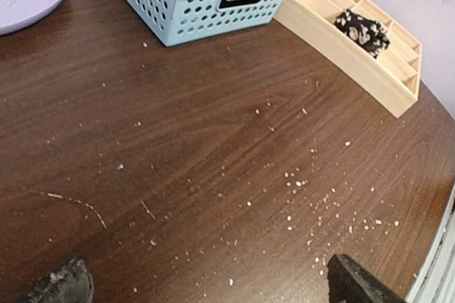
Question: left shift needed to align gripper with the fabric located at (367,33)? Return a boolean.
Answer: False

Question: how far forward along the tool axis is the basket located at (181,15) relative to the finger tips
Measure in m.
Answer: 0.26m.

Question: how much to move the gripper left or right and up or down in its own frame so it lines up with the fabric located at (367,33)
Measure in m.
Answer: 0.23m to the right, 0.05m up.

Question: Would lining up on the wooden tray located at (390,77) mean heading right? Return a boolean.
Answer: True

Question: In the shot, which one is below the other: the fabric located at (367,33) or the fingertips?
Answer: The fingertips.

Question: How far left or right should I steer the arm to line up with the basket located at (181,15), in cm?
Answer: 3cm to the left.

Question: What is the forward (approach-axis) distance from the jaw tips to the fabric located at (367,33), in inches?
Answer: 13in.

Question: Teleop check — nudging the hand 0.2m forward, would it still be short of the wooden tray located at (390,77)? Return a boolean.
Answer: True

